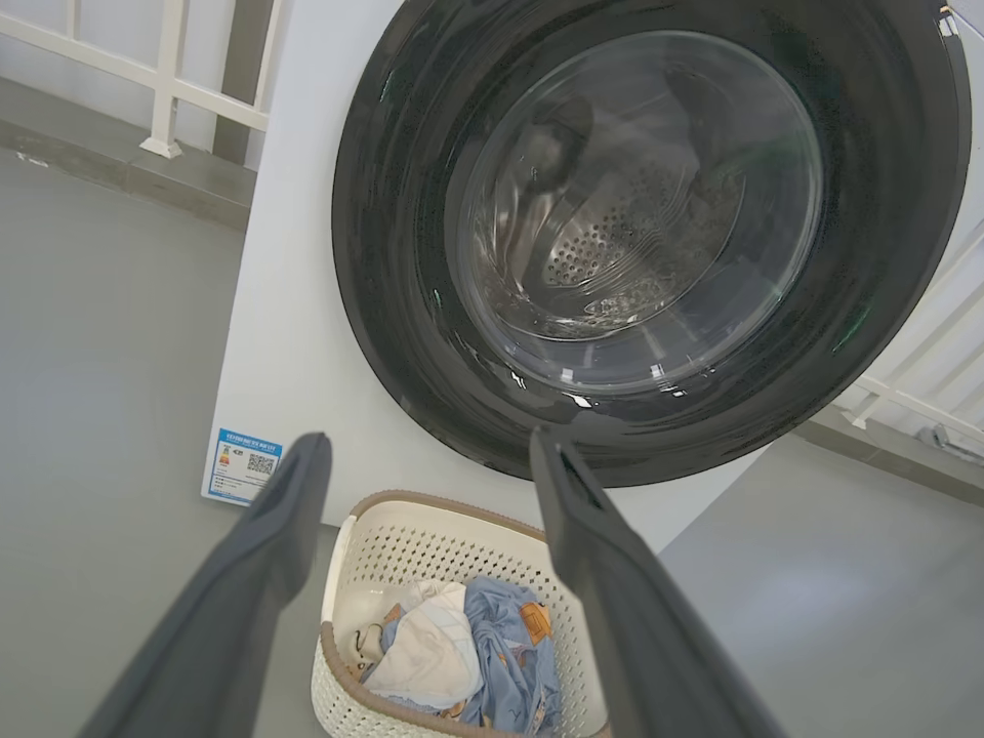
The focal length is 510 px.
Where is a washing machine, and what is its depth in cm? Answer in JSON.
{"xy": [616, 203], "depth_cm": 44.0}
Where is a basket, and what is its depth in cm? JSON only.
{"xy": [416, 536], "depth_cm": 56.3}
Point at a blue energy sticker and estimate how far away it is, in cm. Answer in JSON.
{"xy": [247, 457], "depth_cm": 53.0}
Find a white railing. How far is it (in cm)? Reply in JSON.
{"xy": [161, 78], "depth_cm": 100.6}
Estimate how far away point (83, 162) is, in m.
1.040
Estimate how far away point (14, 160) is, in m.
1.001
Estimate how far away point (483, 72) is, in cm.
33.3
